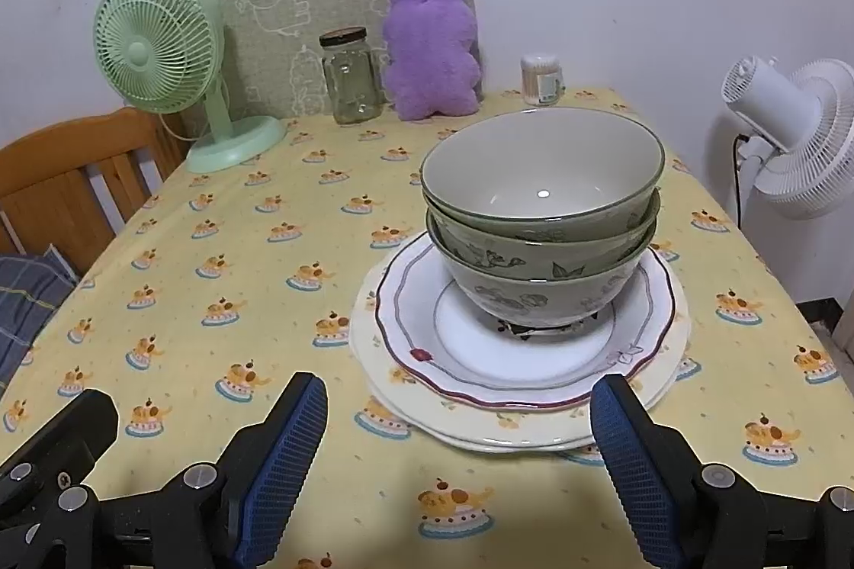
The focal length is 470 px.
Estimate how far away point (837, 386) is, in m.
0.230
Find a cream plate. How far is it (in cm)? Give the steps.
Location: (475, 358)
Edge pixels: (375, 316), (663, 337)
Size in the image = sqrt((663 - 375)^2 + (337 - 316)^2) = 289 px
Actual size: about 16.1 cm
Depth = focal length * actual size / size in the image = 470 * 16.1 / 289 = 26.2 cm
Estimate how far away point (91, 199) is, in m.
0.807
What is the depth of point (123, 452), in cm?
24.8
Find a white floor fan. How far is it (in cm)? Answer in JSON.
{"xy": [818, 121], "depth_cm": 54.1}
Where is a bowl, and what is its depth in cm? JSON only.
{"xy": [560, 173], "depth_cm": 27.7}
